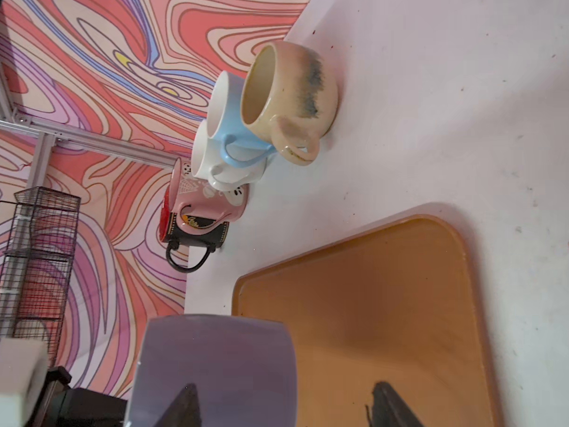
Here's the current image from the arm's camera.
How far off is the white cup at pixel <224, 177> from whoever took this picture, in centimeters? It's about 46.5 cm away.
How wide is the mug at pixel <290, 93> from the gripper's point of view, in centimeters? I'd say 11.4 cm.
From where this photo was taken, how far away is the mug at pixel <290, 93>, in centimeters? Roughly 30.9 cm from the viewpoint.
